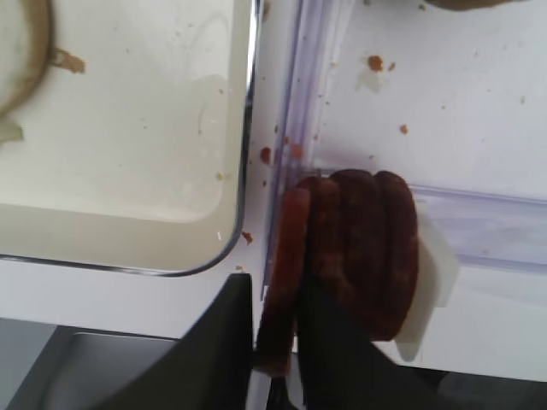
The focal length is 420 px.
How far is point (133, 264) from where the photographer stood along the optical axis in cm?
16.7

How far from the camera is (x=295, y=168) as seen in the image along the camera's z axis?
0.564ft

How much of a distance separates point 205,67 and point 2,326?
0.414 metres

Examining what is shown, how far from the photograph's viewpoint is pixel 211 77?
0.155 metres

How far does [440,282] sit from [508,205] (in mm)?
66

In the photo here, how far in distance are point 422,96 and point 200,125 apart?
0.086 m

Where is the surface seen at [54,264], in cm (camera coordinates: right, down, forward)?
(-8.8, 2.9, 16.6)

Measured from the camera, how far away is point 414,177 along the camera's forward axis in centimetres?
17.2

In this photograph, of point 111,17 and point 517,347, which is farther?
point 517,347

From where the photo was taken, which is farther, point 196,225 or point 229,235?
point 196,225

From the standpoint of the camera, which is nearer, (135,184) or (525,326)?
(135,184)

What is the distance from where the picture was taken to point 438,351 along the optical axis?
215 millimetres

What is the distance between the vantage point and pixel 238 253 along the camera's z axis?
0.193 meters

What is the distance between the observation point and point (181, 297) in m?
0.206

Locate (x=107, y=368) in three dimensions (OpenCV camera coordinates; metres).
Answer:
(-0.173, 0.181, 0.431)

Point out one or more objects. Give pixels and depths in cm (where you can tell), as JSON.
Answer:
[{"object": "clear rack", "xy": [479, 231]}, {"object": "table", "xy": [479, 95], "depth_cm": 15.7}, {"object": "tray", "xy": [244, 127], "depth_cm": 14.2}, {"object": "meat patties", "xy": [349, 256], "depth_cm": 12.5}]

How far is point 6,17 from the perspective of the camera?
0.443 feet

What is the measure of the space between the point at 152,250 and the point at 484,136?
0.140 meters
